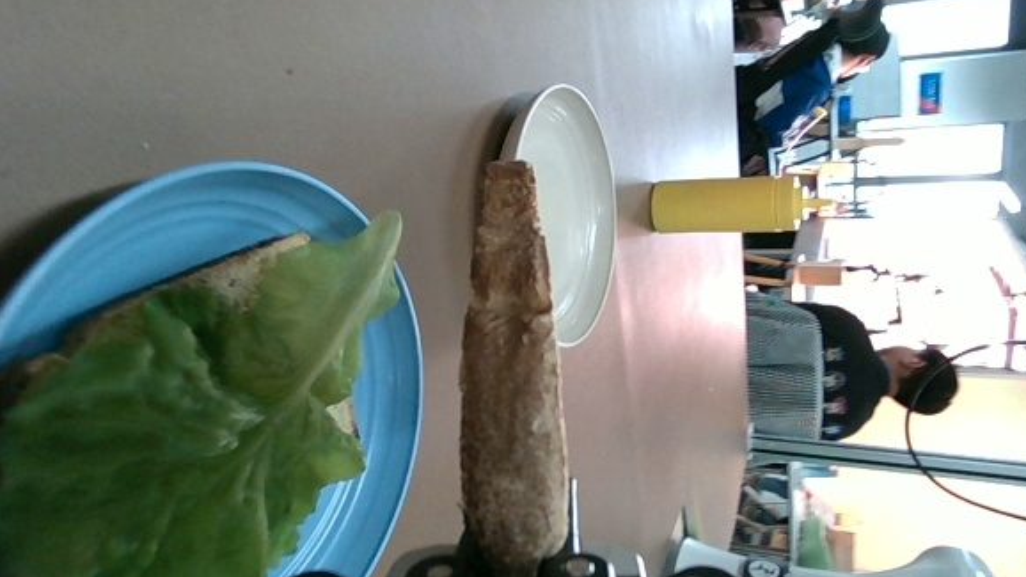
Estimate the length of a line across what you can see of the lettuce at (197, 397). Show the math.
Real span ≈ 11.3 cm
Endpoints: (140, 292), (284, 555)
Apparent span = √((284 - 140)² + (555 - 292)²) = 300 px
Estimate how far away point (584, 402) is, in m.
0.649
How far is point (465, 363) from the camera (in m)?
0.127
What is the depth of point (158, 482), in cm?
21.6
